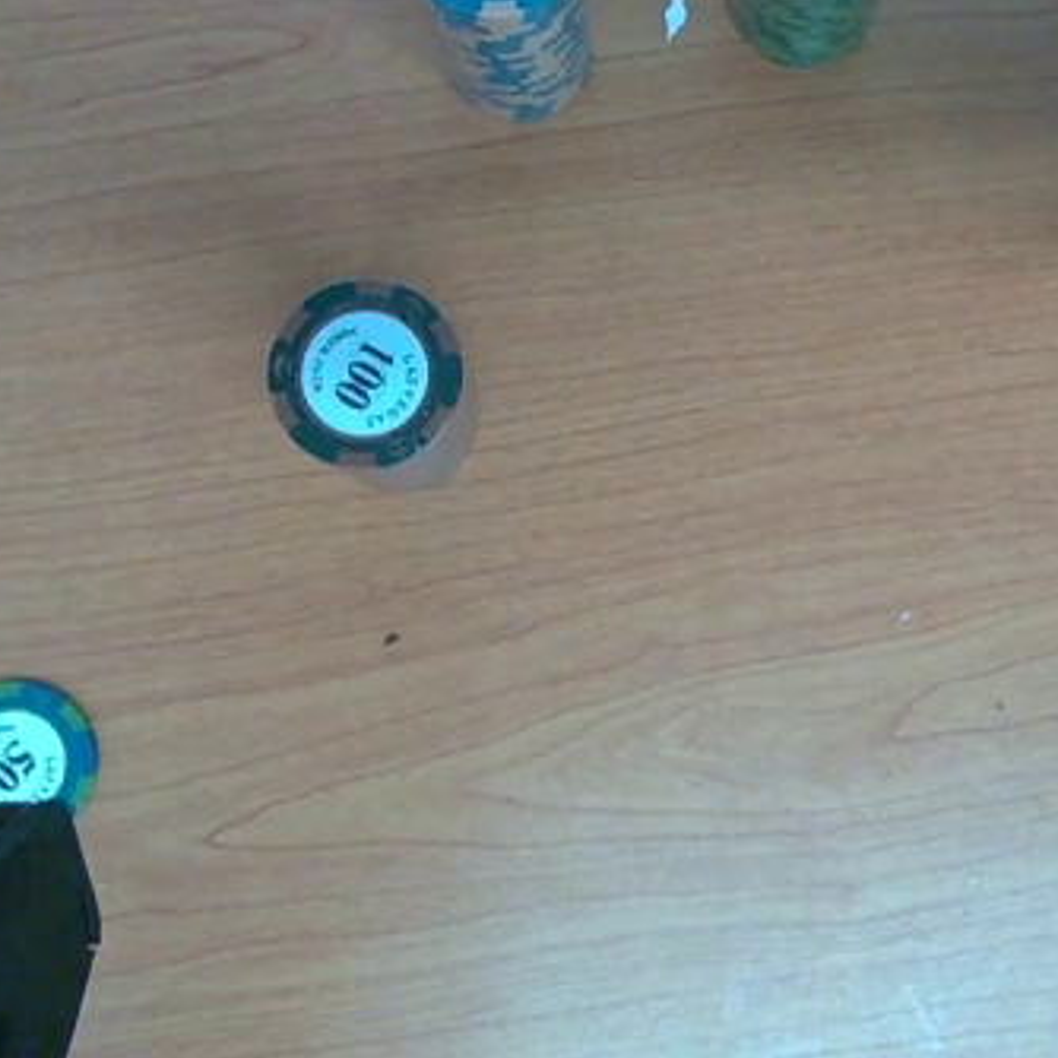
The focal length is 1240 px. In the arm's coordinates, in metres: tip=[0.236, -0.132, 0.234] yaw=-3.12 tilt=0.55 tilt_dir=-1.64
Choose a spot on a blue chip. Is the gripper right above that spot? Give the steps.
Blue chip: pixel (14, 742)
Spot straight below the gripper: (604, 669)
Error right in the picture ≈ -0.145 m
Error up in the picture ≈ -0.018 m
Picture right, in the arm's axes = (cos(yaw), sin(yaw)) = (cos(-3.12), sin(-3.12)) = (-1.000, -0.022)
Picture up, in the arm's axes = (-sin(yaw), cos(yaw)) = (0.022, -1.000)
Move = error right · picture right + error up · picture up = -0.145 · (-1.000, -0.022) + (-0.018) · (0.022, -1.000) = (0.145, 0.021) m
Goal = tip + move = (0.236, -0.132) + (0.145, 0.021) = (0.381, -0.111) m
Length of the move = √(0.145² + 0.021²) = 0.147 m
Lined up (within 0.02 m)? 0.147 ≥ 0.02, so no
